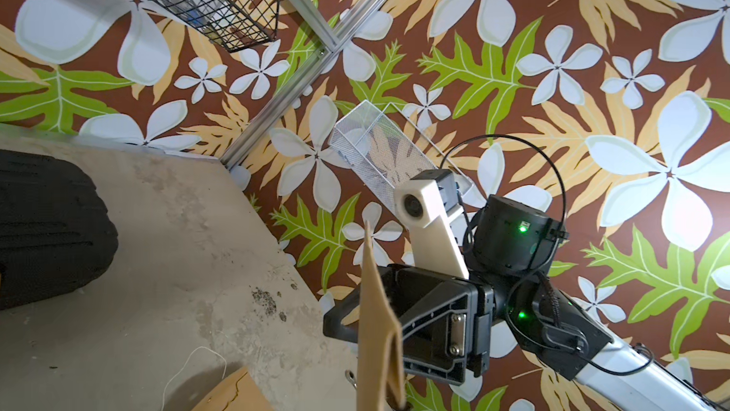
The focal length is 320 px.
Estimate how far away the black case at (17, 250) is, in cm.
29.3
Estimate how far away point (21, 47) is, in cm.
37.0
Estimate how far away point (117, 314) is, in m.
0.360
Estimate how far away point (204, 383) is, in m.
0.388
